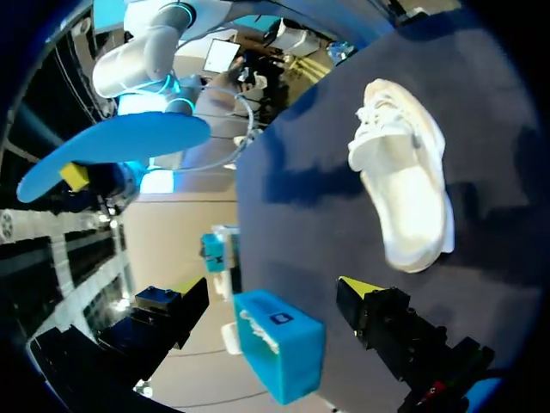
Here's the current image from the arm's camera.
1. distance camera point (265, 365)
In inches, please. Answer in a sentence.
The camera is 21in from point (265, 365).
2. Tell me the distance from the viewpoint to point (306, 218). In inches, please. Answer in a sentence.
I'd estimate 18in.
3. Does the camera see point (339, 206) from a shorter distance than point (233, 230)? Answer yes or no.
Yes.
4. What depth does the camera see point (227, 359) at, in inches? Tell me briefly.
Around 65in.
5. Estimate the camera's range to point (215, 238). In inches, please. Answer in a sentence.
I'd estimate 67in.
